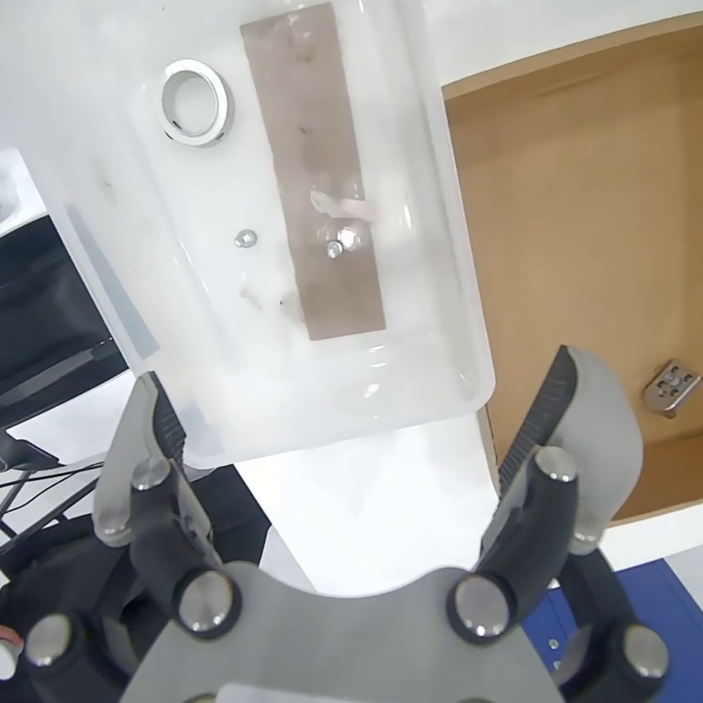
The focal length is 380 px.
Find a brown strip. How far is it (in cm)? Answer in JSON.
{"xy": [312, 167], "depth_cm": 25.3}
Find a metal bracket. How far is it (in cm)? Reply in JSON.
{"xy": [671, 386], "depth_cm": 29.0}
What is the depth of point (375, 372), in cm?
31.2
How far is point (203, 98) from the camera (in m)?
0.235
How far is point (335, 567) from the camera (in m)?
0.407
